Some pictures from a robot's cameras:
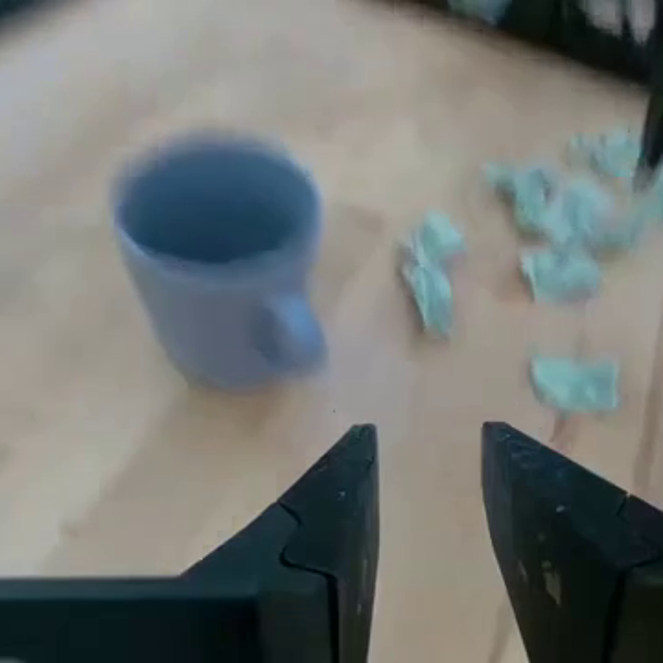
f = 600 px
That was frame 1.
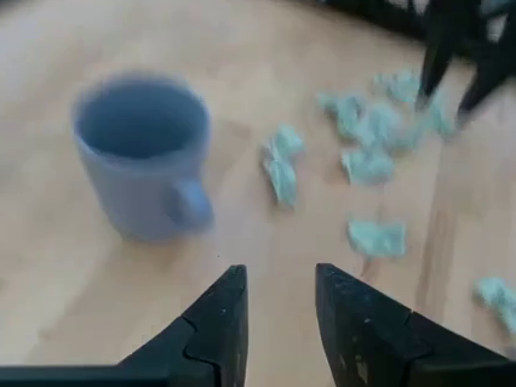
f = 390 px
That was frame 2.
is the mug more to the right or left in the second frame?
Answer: left
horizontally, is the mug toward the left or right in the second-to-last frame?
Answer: left
